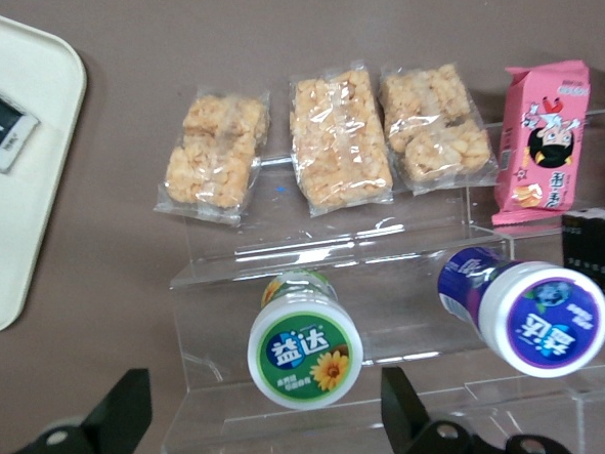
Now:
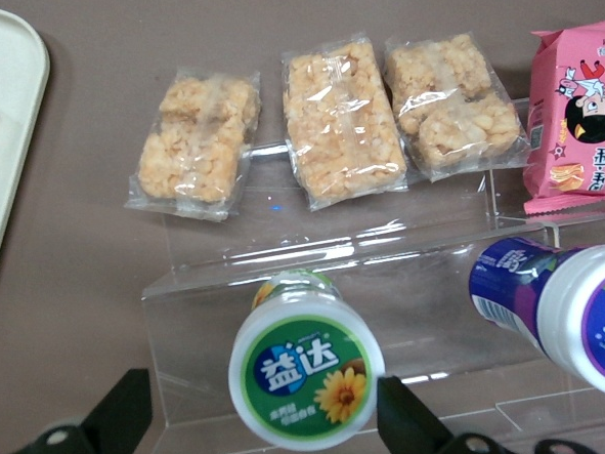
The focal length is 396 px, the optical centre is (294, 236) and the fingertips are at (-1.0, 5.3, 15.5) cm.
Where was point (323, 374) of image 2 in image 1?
[317, 355]
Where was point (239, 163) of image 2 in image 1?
[250, 174]
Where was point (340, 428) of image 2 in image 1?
[328, 394]
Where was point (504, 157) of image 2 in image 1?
[476, 176]
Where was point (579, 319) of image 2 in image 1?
[505, 318]
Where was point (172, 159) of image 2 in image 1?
[194, 170]
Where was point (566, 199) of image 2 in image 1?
[527, 213]
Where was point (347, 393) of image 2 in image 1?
[334, 369]
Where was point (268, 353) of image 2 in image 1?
[277, 338]
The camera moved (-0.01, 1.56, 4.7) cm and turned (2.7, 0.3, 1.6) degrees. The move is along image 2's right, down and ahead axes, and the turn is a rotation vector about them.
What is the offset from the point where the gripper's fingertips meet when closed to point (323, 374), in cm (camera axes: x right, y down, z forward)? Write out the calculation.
Same point in image 1: (317, 355)
Lens distortion: small
Without the rotation = (317, 355) rotated by (-2.7, -0.3, -1.6) degrees = (319, 375)
Shift in x = 319 − 323 = -4 px, too small to triangulate
Estimated depth ≈ 14.0 cm
Right of the camera = (x − centre x) × depth / focal length = (323 − 294) × 14.0 / 396 = 1.0 cm
Down from the camera = (y − centre y) × depth / focal length = (374 − 236) × 14.0 / 396 = 4.9 cm
Offset = (right, down, depth) − fingertips = (1.0, 4.9, 14.0) − (-1.0, 5.3, 15.5) = (2.0, -0.4, -1.5) cm
Would closing now pinch that exact spot? maybe
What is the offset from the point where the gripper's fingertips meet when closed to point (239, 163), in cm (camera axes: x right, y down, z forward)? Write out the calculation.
Same point in image 1: (250, 174)
Lens distortion: small
Without the rotation = (250, 174) rotated by (-2.7, -0.3, -1.6) degrees = (247, 194)
Shift in y = 194 − 163 = 31 px
Pixels from centre = 194 − 236 = -42 px
Depth = (focal length × move down − pixels from centre × move ahead) / shift = (396 × 1.56 − (-42) × 4.7) / 31 = (617.76 − (-197.4)) / 31 = 815.16 / 31 = 26.3 cm
Right of the camera = (x − centre x) × depth / focal length = (239 − 294) × 26.3 / 396 = -3.7 cm
Down from the camera = (y − centre y) × depth / focal length = (163 − 236) × 26.3 / 396 = -4.8 cm
Offset = (right, down, depth) − fingertips = (-3.7, -4.8, 26.3) − (-1.0, 5.3, 15.5) = (-2.7, -10.1, 10.8) cm
Would closing now pinch that exact spot? no
